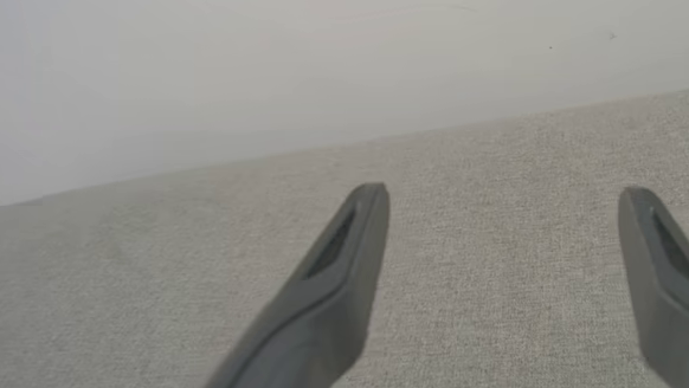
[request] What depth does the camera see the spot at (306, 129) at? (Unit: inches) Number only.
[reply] 28.0
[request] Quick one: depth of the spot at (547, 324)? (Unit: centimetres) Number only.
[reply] 25.3
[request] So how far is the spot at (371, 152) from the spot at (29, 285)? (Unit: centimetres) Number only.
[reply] 24.3
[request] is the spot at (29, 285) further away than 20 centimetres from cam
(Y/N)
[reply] Y
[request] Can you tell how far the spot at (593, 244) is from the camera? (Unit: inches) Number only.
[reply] 10.8
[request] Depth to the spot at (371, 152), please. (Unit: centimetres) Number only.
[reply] 44.7
